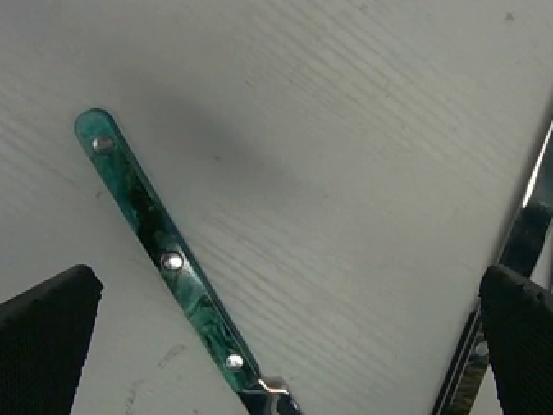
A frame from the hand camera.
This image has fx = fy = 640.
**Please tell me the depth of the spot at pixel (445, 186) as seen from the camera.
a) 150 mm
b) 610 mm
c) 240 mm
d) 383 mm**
c)

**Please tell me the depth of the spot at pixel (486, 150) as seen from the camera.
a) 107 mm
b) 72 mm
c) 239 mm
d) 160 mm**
c)

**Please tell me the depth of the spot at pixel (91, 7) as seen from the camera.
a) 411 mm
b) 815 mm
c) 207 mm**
c)

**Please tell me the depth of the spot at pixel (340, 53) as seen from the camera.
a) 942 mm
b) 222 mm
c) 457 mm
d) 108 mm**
b)

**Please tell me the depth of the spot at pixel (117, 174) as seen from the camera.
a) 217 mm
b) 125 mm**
a)

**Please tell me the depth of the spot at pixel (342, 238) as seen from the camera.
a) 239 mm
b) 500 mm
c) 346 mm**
a)

